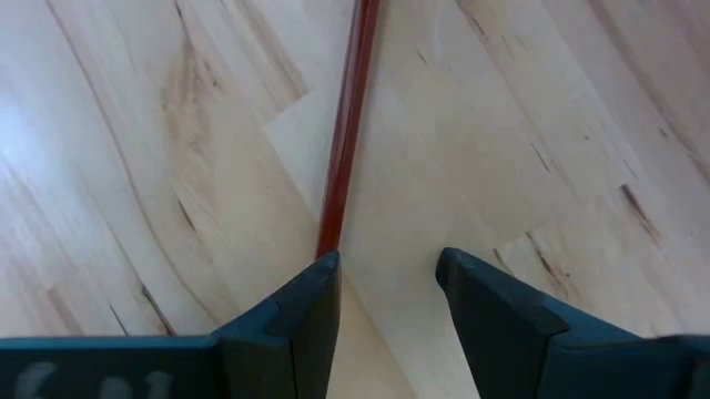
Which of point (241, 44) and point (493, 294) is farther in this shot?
point (241, 44)

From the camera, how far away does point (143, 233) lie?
13.5cm

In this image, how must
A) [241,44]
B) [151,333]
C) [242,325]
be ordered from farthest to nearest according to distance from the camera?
1. [151,333]
2. [241,44]
3. [242,325]

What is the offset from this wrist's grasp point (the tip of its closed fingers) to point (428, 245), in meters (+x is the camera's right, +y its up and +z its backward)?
(0.012, 0.006, -0.001)

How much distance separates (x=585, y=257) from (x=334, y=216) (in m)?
0.07

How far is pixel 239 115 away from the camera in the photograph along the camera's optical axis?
11.9 centimetres

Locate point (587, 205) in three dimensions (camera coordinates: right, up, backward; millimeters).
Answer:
(63, -1, -99)

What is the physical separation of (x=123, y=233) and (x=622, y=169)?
0.17 metres

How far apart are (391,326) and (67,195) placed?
136 millimetres

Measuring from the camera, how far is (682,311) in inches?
3.81

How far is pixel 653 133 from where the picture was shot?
93 millimetres

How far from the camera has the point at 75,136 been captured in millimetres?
137

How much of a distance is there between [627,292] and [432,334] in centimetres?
5.6

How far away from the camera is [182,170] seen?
5.02 inches

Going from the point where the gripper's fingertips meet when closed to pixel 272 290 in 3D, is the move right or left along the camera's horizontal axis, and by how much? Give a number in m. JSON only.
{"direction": "left", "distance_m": 0.040}

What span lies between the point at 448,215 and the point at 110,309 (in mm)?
140

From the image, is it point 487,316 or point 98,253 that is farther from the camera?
point 98,253

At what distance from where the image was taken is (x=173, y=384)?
0.04 m

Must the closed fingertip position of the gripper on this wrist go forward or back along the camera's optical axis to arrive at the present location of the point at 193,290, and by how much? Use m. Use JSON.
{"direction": "forward", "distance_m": 0.024}

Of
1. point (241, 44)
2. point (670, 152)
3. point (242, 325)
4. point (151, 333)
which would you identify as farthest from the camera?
point (151, 333)

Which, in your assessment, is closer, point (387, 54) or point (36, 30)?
point (387, 54)

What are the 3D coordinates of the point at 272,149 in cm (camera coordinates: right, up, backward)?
(-2.8, 1.8, -11.8)

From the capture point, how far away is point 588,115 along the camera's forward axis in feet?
0.31

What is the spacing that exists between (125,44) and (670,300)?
189 mm

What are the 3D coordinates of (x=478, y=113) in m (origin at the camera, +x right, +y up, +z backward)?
(0.034, 0.025, -0.102)

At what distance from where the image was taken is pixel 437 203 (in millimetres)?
108

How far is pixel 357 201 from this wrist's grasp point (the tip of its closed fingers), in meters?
0.02
